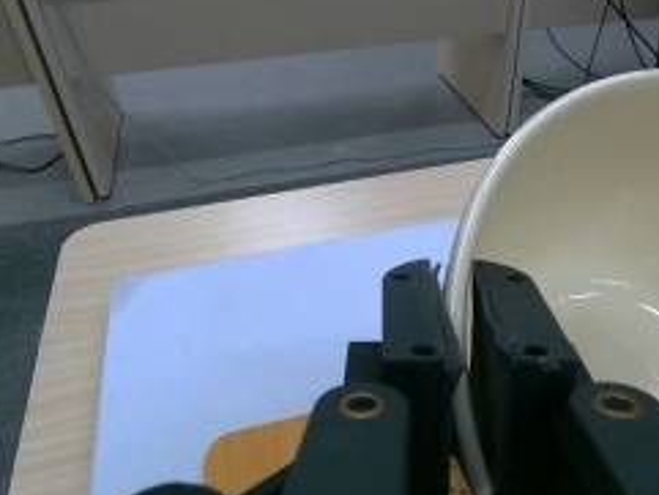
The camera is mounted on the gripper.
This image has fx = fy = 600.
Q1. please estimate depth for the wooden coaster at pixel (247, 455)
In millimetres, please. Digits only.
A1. 248

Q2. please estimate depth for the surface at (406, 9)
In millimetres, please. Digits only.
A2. 1552

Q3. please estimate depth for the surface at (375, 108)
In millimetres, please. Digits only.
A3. 2082

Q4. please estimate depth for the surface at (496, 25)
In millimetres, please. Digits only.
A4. 1634

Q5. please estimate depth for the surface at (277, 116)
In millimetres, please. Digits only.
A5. 2070

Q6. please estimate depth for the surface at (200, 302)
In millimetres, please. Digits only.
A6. 331

